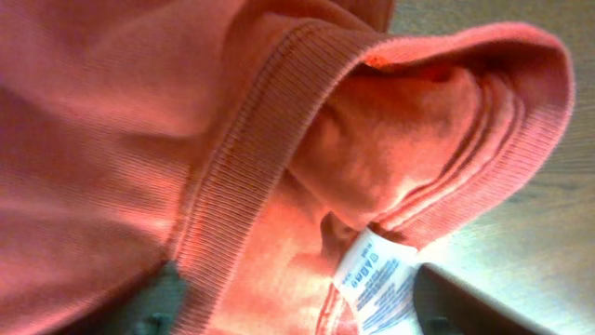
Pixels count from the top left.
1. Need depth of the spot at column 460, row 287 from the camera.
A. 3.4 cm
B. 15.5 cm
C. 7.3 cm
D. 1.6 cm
C
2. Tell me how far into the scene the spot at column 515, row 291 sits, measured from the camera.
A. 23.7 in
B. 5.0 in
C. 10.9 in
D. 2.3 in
C
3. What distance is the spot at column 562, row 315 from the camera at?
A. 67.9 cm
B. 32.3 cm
B
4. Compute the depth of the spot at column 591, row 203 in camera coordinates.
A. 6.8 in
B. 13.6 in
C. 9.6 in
C
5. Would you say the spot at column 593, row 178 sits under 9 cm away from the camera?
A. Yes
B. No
B
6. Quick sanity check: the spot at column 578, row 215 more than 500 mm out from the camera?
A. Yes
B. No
B
